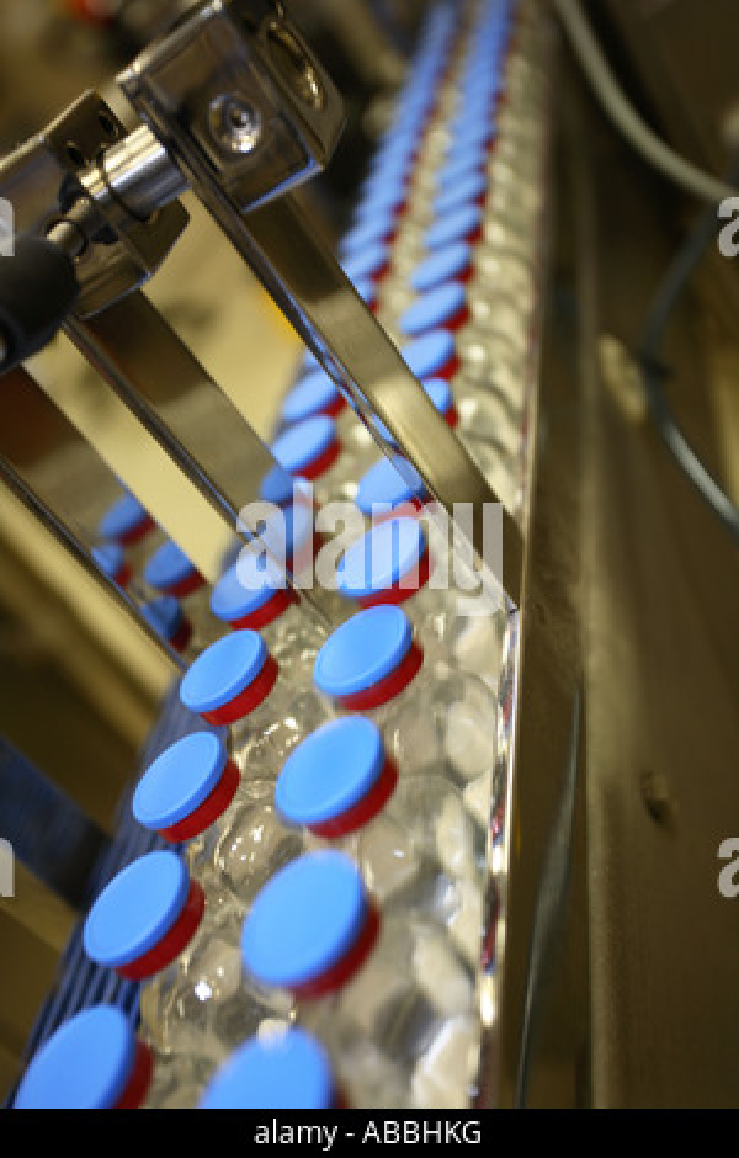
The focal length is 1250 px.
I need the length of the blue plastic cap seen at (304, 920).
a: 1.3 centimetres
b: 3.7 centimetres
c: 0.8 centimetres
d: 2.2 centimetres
b
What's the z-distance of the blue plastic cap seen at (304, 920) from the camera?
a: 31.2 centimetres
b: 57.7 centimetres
a
